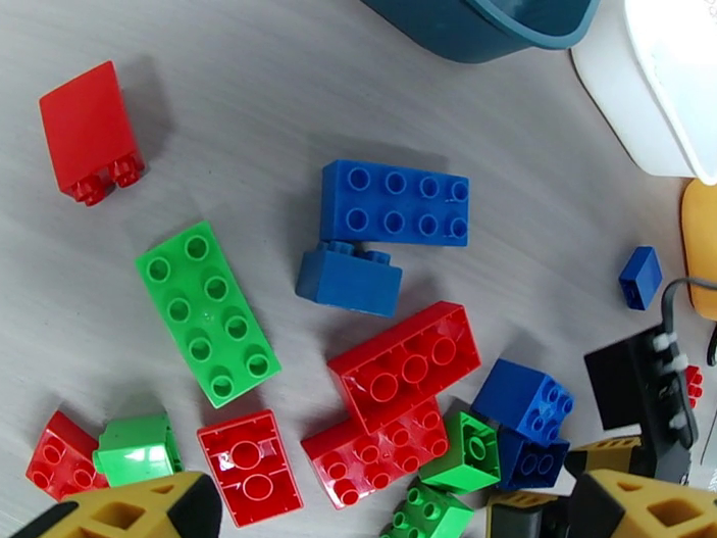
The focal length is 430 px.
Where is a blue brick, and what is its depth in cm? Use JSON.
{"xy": [372, 201], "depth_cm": 17.1}
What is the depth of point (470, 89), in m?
0.21
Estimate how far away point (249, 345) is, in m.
0.15
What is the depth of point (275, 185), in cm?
17.0
